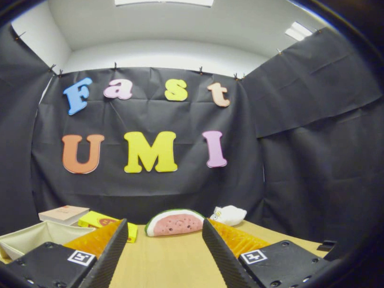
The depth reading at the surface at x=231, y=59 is 1.720m.
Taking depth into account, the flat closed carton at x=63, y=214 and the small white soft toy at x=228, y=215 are 0.815m apart.
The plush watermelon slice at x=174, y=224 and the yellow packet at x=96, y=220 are 0.367m apart.
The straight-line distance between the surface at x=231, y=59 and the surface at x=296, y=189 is 1.882m.
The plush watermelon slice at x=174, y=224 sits 0.599m from the camera.
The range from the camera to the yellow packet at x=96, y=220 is 0.506m.
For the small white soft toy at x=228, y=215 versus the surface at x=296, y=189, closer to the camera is the small white soft toy at x=228, y=215.
